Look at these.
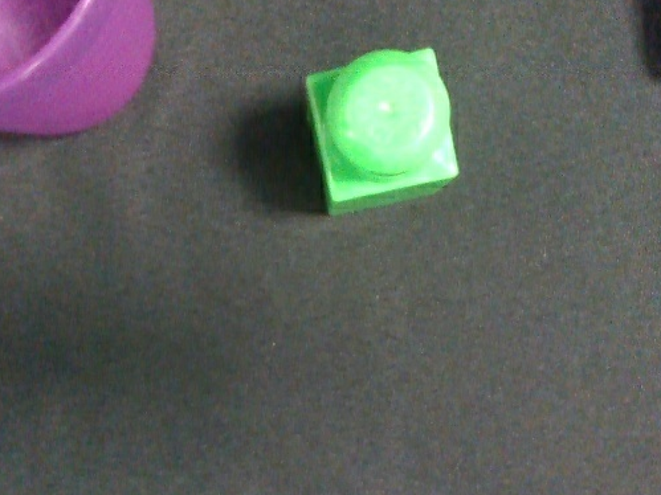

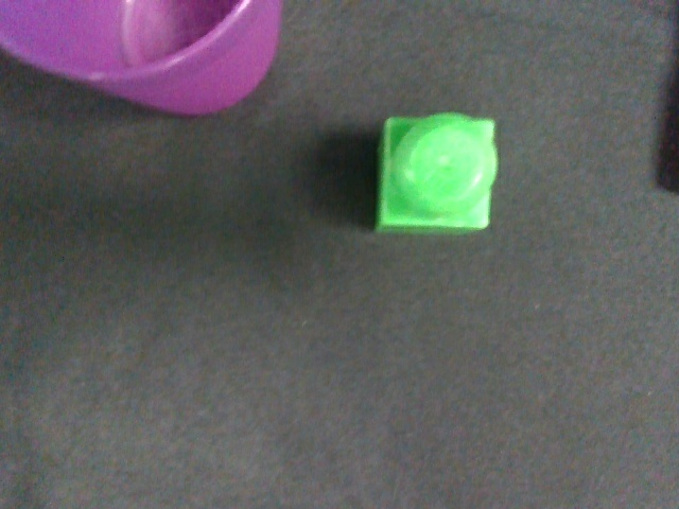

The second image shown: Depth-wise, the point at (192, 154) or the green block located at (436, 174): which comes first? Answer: green block located at (436, 174)
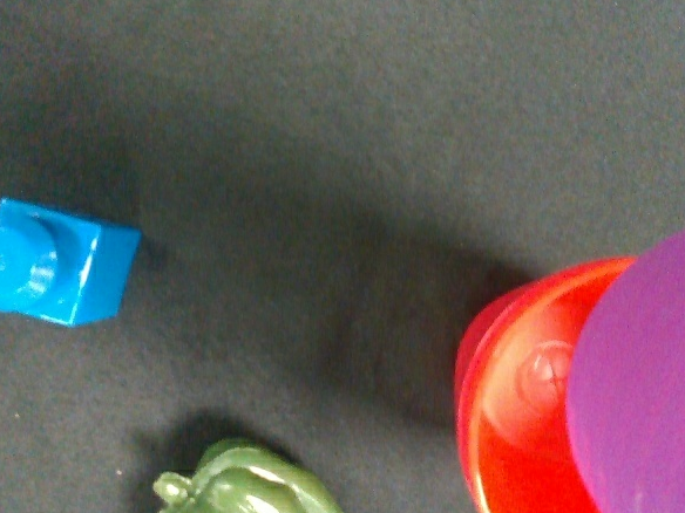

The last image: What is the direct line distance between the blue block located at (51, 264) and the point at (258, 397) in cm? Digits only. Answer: 8.4
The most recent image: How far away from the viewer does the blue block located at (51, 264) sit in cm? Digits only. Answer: 19.7
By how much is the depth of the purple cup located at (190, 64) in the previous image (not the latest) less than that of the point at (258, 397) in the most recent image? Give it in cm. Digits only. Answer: 9.5
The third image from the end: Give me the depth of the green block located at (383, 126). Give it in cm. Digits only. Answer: 17.3
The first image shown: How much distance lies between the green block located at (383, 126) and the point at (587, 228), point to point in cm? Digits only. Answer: 8.5
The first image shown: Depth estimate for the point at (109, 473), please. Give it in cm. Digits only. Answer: 22.5
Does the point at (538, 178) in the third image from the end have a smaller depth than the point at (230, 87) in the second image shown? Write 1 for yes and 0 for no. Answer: 0
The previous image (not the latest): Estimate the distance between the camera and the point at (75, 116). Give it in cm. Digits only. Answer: 22.6
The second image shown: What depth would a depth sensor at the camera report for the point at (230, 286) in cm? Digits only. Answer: 22.4
